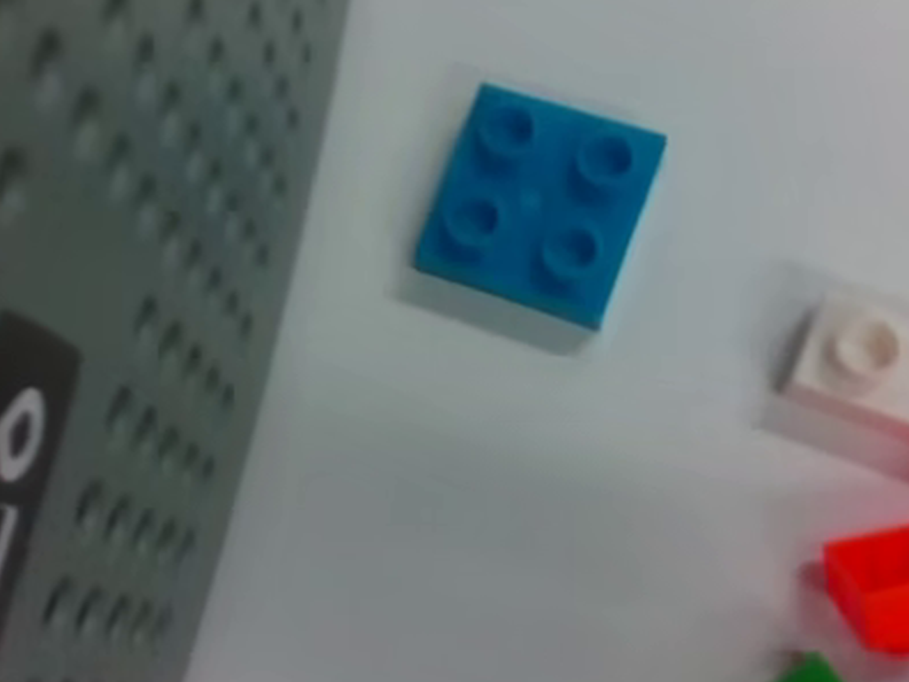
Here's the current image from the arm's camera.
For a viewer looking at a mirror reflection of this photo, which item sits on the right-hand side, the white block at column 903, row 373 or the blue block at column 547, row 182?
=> The blue block
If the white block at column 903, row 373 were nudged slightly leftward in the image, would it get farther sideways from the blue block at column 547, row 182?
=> No
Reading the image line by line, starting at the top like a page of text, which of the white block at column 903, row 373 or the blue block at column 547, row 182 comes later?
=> The white block
